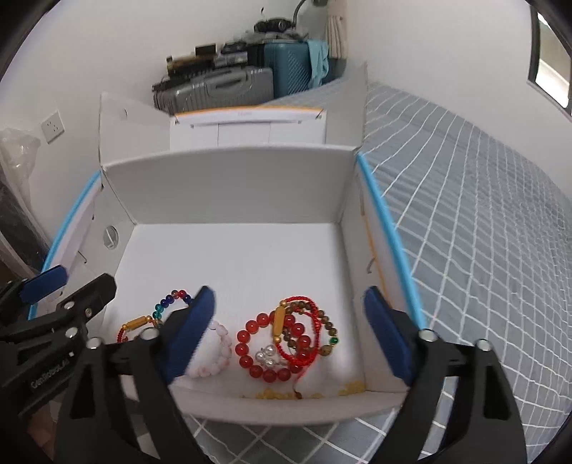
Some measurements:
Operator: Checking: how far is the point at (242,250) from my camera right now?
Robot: Approx. 28.0 cm.
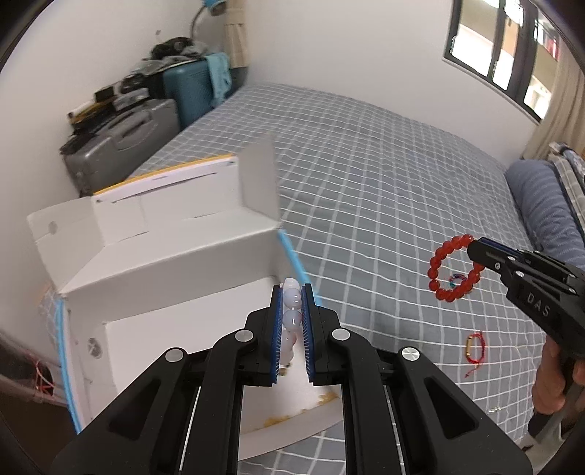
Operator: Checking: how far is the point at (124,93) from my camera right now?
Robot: Approx. 54.9 cm.
